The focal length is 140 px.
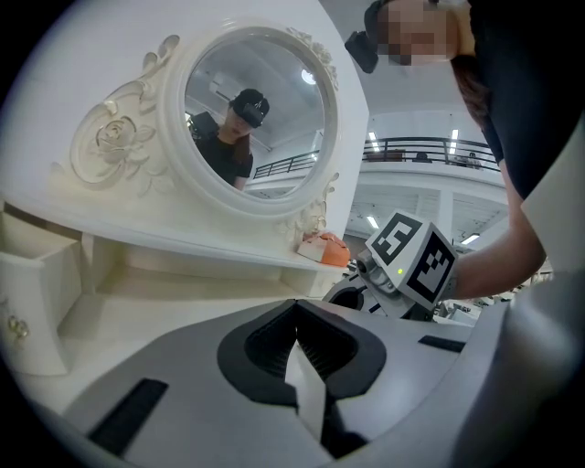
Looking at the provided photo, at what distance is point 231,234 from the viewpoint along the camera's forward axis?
0.274m

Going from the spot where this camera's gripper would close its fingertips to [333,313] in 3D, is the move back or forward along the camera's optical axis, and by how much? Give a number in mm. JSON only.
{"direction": "back", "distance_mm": 29}

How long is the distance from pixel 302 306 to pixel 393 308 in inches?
3.51

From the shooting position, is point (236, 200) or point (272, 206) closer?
point (236, 200)

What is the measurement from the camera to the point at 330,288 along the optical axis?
1.211ft

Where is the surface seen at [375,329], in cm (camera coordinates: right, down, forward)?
(4.2, 5.0, 5.7)

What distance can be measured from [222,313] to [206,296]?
0.045 metres

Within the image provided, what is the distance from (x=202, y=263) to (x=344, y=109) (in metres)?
0.740

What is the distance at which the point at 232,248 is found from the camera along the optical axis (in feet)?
0.585

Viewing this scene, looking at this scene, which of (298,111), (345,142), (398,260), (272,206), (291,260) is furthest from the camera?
(345,142)

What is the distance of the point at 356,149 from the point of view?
26.32 inches

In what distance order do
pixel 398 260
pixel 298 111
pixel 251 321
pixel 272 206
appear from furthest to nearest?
1. pixel 298 111
2. pixel 272 206
3. pixel 398 260
4. pixel 251 321

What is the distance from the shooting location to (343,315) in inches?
3.00

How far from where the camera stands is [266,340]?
67 mm

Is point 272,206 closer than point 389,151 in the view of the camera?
Yes

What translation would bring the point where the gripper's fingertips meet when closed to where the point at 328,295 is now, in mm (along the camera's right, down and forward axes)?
(42, 37, 77)

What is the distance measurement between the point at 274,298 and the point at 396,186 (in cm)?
291.8

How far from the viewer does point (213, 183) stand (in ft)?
0.697

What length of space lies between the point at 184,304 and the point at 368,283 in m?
0.242

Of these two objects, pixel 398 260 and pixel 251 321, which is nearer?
pixel 251 321

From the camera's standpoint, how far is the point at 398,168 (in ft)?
6.813

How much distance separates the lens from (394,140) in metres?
2.358

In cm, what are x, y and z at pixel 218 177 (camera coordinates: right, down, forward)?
(-13.3, -9.9, 21.8)

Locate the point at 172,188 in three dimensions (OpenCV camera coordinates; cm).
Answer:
(-19.9, -7.3, 17.8)

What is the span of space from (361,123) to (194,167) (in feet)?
3.233

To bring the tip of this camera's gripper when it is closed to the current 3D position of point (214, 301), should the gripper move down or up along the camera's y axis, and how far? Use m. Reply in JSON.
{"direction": "down", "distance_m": 0.053}

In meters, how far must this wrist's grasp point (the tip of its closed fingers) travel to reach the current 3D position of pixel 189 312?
0.154
